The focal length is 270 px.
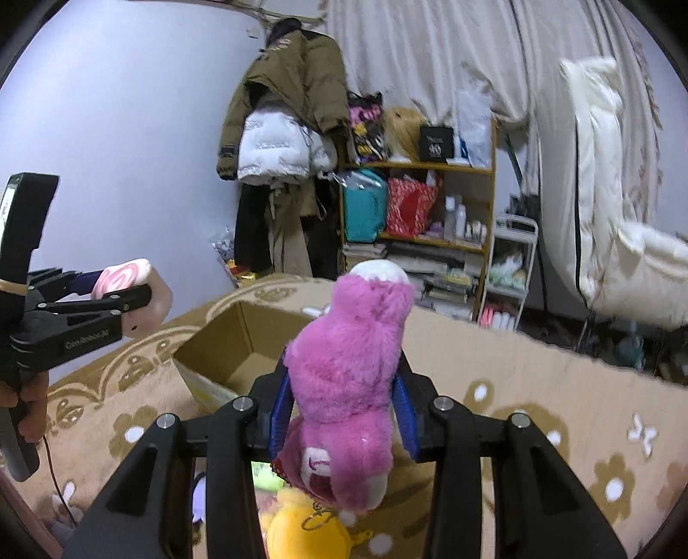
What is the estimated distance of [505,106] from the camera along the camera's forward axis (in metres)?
0.79

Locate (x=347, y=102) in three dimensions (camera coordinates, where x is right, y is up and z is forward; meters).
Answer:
(0.019, 0.740, 0.894)

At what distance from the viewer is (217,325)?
339 mm

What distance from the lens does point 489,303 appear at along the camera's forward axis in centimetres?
111.5

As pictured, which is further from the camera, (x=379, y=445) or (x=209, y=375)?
(x=209, y=375)

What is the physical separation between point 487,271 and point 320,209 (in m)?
0.86

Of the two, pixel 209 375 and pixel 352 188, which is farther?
pixel 352 188

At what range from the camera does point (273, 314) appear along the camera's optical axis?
0.36 metres

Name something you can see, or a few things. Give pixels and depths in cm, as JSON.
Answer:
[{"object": "pink plush", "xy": [348, 387], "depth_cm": 8.4}]

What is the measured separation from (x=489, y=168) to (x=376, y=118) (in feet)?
1.76

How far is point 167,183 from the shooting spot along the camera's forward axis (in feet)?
3.31

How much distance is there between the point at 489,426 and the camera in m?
0.07

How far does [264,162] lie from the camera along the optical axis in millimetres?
882

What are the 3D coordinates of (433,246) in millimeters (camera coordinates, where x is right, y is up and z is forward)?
(409, 175, 1142)

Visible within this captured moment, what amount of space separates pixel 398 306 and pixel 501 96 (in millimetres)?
1246

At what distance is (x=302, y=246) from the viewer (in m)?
1.29

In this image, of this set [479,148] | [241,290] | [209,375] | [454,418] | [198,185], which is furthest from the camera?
[198,185]

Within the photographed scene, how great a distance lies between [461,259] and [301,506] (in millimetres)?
1134
